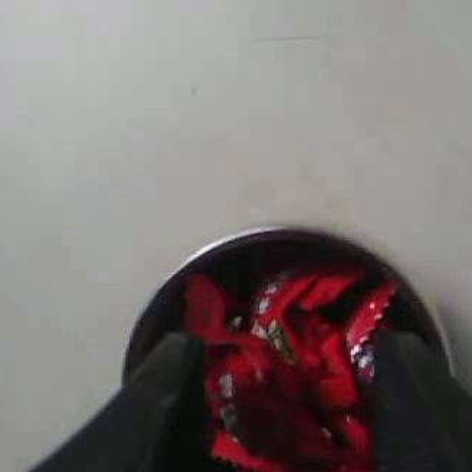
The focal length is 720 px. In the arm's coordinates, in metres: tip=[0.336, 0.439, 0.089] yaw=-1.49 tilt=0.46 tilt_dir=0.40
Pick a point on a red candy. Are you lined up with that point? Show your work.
Red candy: pixel (290, 430)
Going straight down, the gripper lands at: (313, 353)
Offset right in the image ≈ -0.004 m
Offset up in the image ≈ -0.016 m
Image right, in the arm's axes = (cos(yaw), sin(yaw)) = (cos(-1.49), sin(-1.49)) = (0.081, -0.997)
Image up, in the arm's axes = (-sin(yaw), cos(yaw)) = (0.997, 0.081)
Move = offset right × image right + offset up × image up = -0.004 × (0.081, -0.997) + (-0.016) × (0.997, 0.081) = (-0.016, 0.003) m
Target = tip + move = (0.336, 0.439) + (-0.016, 0.003) = (0.320, 0.442) m
Length of the move = √((-0.016)² + 0.003²) = 0.016 m
Lined up (within 0.02 m)? 0.016 < 0.02, so yes
